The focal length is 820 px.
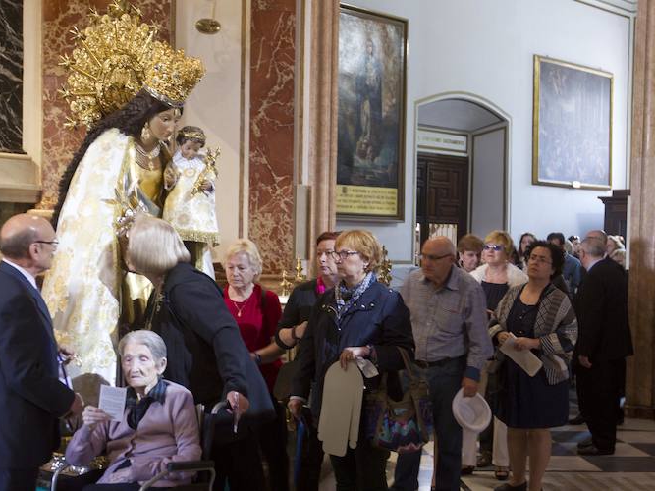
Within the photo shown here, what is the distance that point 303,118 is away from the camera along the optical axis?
7.60 meters

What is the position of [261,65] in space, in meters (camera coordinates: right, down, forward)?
(-0.60, -1.64, 7.50)

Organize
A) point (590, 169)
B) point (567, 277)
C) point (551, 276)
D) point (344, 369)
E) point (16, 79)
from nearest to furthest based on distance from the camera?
point (344, 369), point (551, 276), point (16, 79), point (567, 277), point (590, 169)

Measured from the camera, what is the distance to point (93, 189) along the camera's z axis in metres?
4.33

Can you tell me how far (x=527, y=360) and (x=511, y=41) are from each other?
33.2ft

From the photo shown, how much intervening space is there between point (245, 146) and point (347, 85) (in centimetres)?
449

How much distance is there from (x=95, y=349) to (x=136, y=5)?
12.2ft

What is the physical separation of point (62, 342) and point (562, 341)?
2.69 meters

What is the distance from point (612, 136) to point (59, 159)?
1174cm

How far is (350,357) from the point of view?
3.61m

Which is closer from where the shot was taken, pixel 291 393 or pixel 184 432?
pixel 184 432

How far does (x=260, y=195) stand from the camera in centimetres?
756

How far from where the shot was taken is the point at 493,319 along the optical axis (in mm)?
5033

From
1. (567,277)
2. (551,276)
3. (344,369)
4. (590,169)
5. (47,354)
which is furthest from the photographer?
(590,169)

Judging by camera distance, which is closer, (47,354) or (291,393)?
(47,354)

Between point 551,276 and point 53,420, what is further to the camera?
point 551,276

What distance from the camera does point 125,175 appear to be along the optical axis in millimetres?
4439

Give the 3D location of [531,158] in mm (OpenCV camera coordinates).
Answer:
(3522, -1498, 14124)

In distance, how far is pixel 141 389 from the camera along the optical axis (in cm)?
295

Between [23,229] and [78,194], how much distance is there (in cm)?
144

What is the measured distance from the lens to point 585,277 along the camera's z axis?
6483 millimetres

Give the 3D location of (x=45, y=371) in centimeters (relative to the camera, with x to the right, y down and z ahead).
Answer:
(-97, 44, 286)

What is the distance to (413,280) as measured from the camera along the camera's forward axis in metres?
4.71
